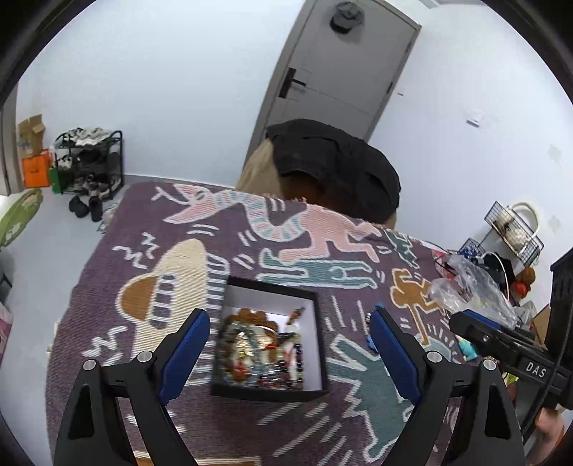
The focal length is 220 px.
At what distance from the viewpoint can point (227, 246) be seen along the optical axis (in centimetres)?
33.8

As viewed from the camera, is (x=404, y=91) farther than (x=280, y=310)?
Yes

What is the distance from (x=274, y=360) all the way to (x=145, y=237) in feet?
0.84

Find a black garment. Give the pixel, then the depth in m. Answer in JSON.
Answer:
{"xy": [333, 169], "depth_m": 0.629}

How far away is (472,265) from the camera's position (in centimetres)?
43.3

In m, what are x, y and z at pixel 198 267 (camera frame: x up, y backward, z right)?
(-0.025, -0.288, -0.125)

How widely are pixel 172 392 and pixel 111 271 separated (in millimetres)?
250

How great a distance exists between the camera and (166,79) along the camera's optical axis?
0.98 m

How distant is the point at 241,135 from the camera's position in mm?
1432

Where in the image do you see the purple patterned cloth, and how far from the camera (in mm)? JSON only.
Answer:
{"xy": [107, 310], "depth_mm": 186}

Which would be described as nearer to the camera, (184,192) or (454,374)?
(454,374)

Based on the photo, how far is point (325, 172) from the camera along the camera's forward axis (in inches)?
24.03

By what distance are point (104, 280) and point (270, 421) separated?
0.846ft

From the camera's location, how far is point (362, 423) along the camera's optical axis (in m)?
0.19

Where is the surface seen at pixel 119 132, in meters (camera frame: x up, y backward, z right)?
(0.861, -1.093, -1.243)

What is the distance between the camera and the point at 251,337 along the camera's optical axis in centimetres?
22.5

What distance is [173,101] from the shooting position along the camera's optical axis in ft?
3.68

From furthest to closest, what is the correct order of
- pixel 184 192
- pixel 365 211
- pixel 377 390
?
pixel 365 211, pixel 184 192, pixel 377 390

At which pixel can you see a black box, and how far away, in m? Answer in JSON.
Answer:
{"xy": [272, 287], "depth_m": 0.240}

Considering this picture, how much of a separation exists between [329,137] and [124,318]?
0.67 meters
